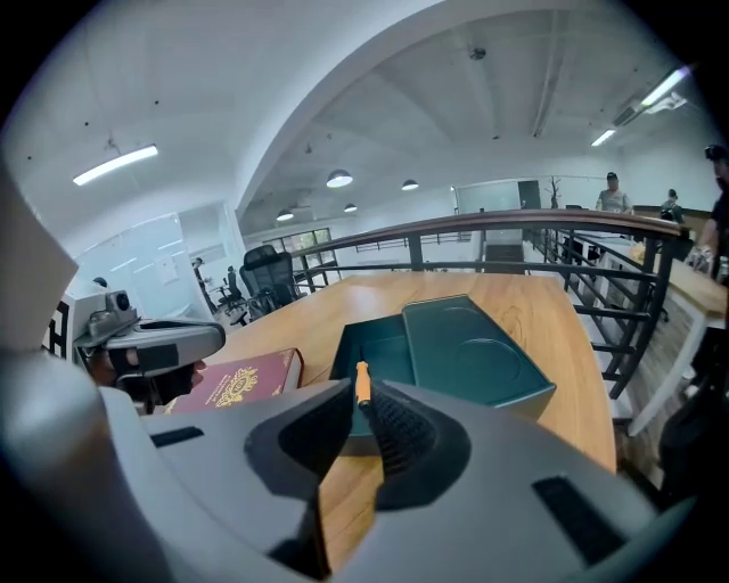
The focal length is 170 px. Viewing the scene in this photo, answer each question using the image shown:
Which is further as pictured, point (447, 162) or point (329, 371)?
point (447, 162)

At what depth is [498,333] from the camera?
200 mm

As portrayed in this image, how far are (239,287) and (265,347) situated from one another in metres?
4.571

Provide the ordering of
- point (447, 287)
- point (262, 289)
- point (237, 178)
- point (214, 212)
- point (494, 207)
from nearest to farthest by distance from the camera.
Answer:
point (447, 287), point (262, 289), point (237, 178), point (214, 212), point (494, 207)

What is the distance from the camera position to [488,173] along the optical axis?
3.468 m

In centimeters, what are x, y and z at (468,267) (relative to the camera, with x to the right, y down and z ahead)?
(51.2, -14.5, 76.1)

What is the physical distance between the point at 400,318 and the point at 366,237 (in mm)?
831

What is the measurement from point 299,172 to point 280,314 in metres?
4.823

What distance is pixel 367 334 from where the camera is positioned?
36.3 cm

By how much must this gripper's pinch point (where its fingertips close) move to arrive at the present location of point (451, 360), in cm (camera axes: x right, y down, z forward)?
(11.3, 2.4, 8.2)

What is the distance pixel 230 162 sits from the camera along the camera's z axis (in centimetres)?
223.3

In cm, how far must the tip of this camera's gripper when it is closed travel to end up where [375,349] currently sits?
24.6

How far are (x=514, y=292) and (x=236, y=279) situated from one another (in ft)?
16.523

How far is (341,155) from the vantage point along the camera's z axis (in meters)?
3.625

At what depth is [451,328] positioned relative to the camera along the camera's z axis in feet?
0.806

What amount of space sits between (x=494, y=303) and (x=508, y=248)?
16.119ft

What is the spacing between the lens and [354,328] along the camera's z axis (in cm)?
36.2

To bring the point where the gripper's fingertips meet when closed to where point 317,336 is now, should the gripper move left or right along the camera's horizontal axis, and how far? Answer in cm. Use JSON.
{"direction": "left", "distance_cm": 11.9}

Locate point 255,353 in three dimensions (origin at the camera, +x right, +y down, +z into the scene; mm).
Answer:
(-305, 160, 427)

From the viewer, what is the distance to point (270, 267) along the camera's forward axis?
1451 mm

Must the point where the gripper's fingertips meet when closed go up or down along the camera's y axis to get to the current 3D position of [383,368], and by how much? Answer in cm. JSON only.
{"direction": "down", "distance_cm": 7.5}

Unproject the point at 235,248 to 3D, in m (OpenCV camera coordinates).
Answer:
(-2.444, -0.912, 2.766)

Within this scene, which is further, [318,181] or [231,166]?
[318,181]

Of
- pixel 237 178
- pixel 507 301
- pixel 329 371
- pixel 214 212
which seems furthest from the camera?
pixel 214 212

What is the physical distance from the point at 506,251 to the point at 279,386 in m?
5.389

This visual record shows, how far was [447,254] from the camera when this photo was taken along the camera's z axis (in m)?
5.160

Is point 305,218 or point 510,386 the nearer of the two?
point 510,386
